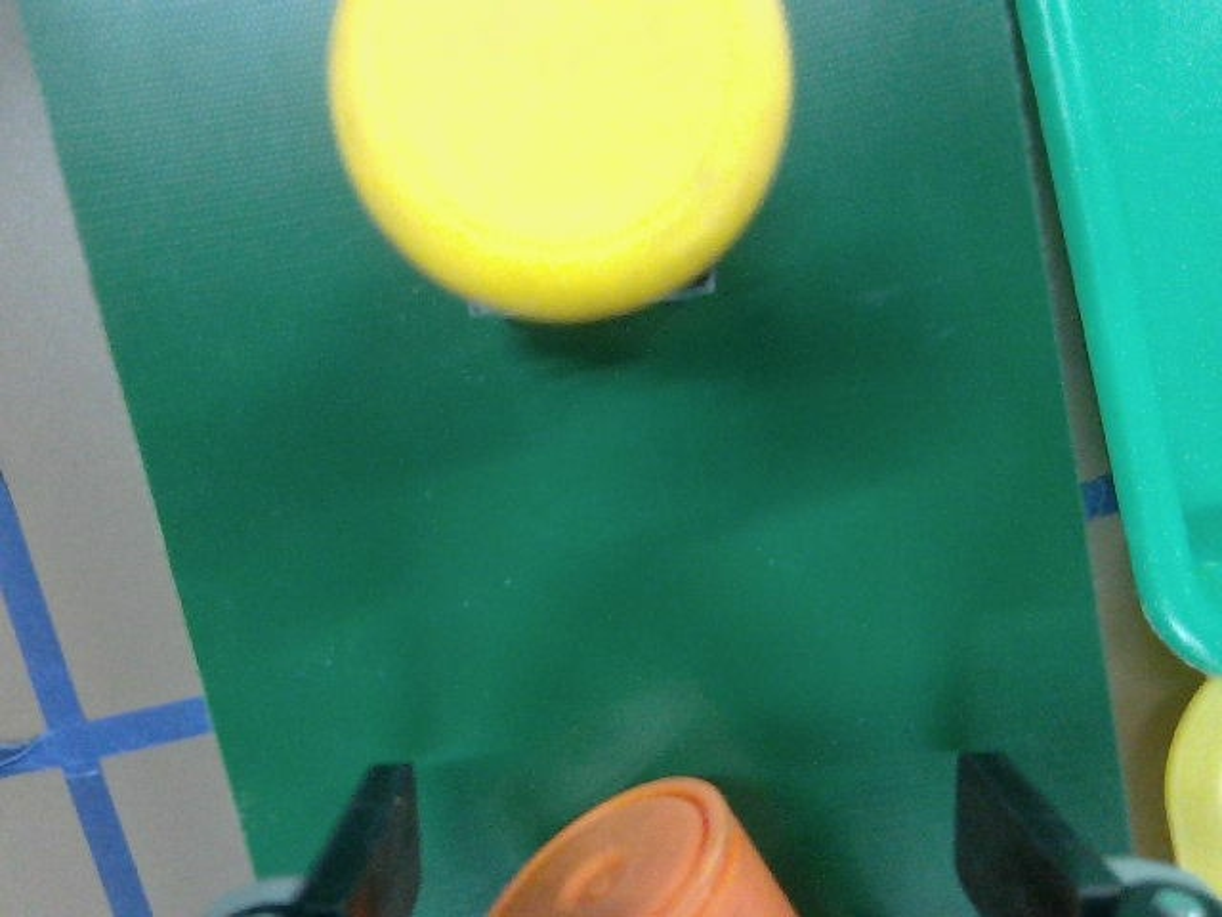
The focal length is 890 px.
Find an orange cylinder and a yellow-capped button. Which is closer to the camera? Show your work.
Orange cylinder: pixel (663, 849), depth ≈ 13.2 cm
Yellow-capped button: pixel (566, 157), depth ≈ 9.2 cm
Comparison: 9.2 < 13.2
Closer to the camera: yellow-capped button
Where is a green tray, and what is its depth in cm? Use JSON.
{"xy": [1127, 71], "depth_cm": 19.9}
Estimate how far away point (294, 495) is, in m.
0.144
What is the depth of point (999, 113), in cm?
13.7
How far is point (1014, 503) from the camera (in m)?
0.144
